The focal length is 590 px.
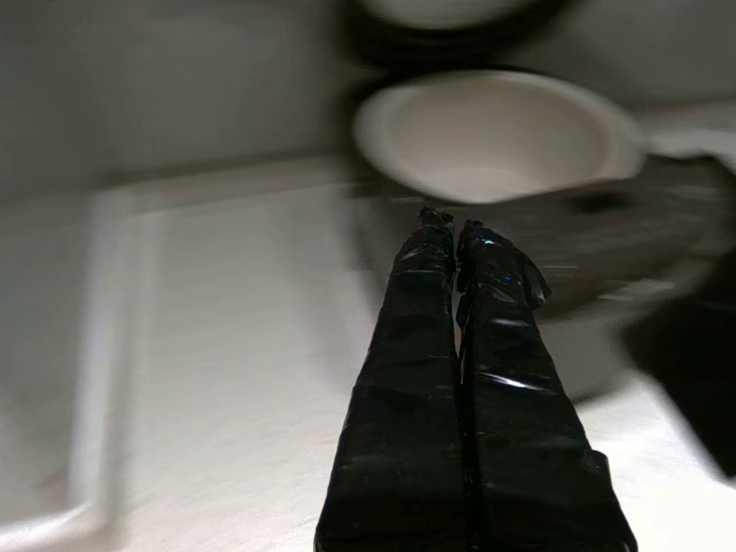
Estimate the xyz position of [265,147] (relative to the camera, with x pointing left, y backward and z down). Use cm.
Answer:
(12.0, -71.6, -15.4)

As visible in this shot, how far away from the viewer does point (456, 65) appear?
618 millimetres

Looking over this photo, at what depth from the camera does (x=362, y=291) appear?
624 mm

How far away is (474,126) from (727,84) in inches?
19.71

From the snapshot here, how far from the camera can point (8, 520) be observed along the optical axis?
0.36m

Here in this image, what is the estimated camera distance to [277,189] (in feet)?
2.42

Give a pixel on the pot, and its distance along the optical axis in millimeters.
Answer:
(492, 126), 626 millimeters

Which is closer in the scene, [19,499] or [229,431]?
[19,499]

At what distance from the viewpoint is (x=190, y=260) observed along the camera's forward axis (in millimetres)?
683

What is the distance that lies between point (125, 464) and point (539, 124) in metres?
0.50

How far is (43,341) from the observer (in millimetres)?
453

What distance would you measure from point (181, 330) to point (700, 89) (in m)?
0.80

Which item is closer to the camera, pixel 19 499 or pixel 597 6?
pixel 19 499

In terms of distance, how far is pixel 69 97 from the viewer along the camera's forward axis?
0.62 meters

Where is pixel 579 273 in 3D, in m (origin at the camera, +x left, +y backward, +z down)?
(-0.138, -0.378, -0.002)

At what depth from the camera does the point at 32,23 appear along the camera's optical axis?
569 mm

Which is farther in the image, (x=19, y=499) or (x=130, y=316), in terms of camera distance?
(x=130, y=316)

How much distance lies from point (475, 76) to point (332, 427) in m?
0.38
